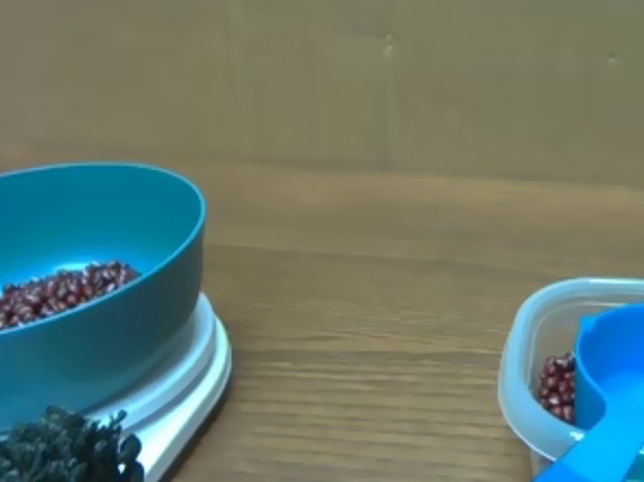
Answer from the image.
The depth of pixel (422,214) is 574 mm.
The depth of pixel (306,175) is 663 mm.
The depth of pixel (228,186) is 656 mm.
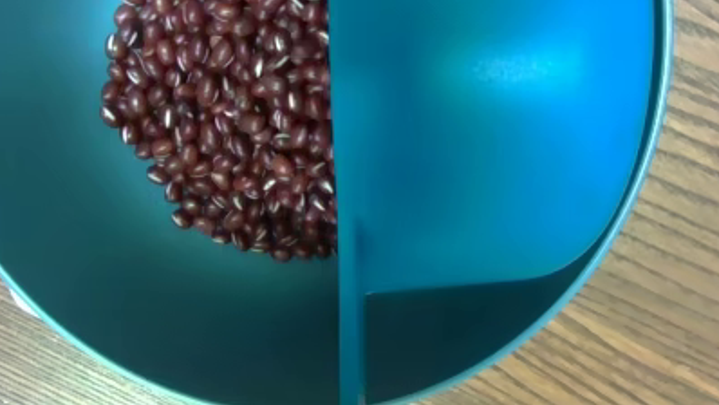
The depth of pixel (306,38) is 175 mm.
The depth of pixel (143,358) is 148 mm.
The depth of pixel (248,317) is 175 mm.
